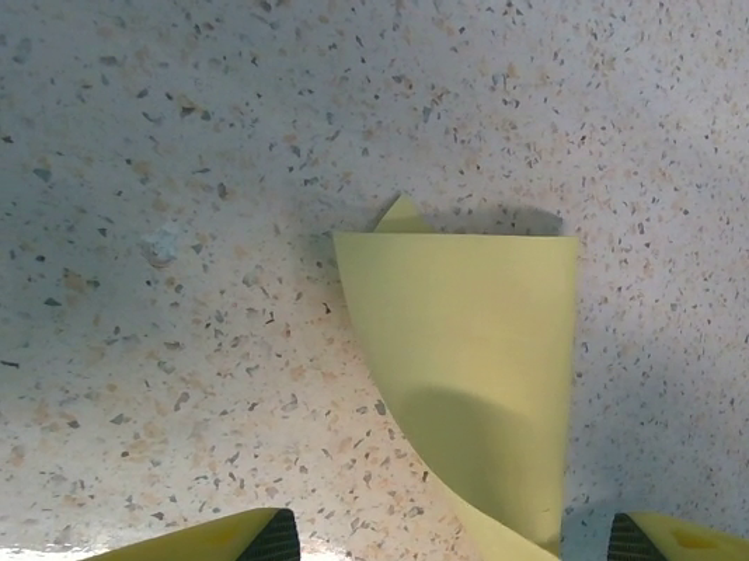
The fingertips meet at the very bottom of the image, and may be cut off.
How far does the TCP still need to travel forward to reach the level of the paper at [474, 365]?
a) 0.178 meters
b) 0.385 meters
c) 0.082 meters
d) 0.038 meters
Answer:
c) 0.082 meters
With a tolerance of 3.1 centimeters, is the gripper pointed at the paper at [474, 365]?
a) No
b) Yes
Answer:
b) Yes
